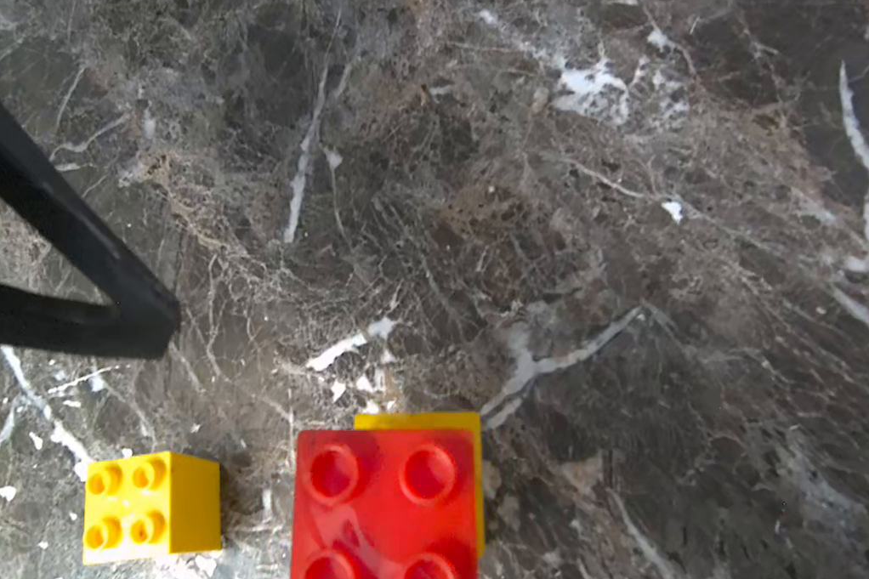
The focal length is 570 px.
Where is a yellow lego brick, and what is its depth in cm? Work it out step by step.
Pixel: (150, 496)
Edge pixels: (84, 513), (219, 498)
Apparent size = √((219 - 84)² + (513 - 498)²) = 136 px
Physical size ≈ 4.6 cm
Depth = focal length × physical size / apparent size = 570 × 4.6 / 136 = 19.3 cm
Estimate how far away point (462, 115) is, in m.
0.25
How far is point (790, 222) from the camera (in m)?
0.21
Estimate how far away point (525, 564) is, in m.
0.20
